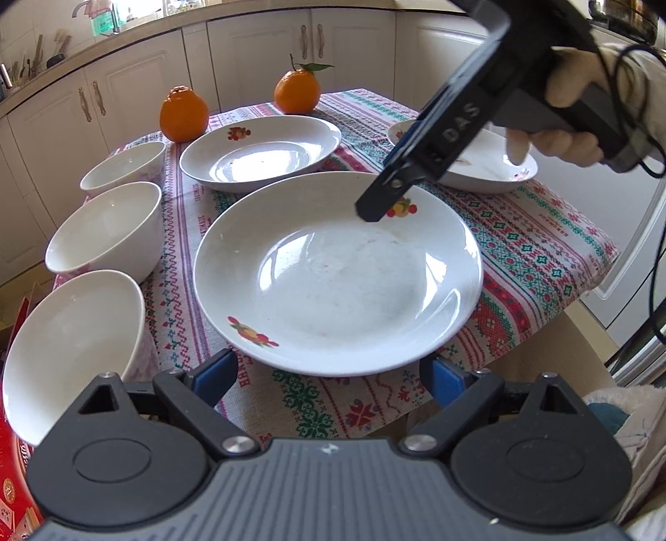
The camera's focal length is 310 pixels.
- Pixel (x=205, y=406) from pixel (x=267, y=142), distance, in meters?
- 0.371 m
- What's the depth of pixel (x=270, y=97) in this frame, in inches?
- 40.5 in
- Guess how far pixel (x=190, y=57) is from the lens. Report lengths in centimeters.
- 78.8 cm
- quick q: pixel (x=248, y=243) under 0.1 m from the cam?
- No
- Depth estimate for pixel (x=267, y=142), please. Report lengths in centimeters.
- 37.4 cm
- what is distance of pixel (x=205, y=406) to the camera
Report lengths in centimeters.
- 7.4 cm
